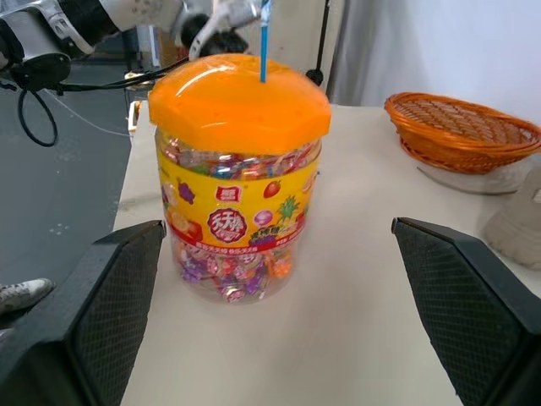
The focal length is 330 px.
Need the farther of the surface at 177,45 and the surface at 426,238 from the camera.
the surface at 177,45
How far does the surface at 232,244 lie from the point of view of this shot?
24.2 centimetres
Compute the depth of the surface at 443,109 in camera coordinates.
64.0 centimetres
Looking at this photo, is the surface at 322,130 or the surface at 480,381 farther from where the picture was taken?
the surface at 322,130
camera to the surface at 105,332 distance pls
6.4 centimetres
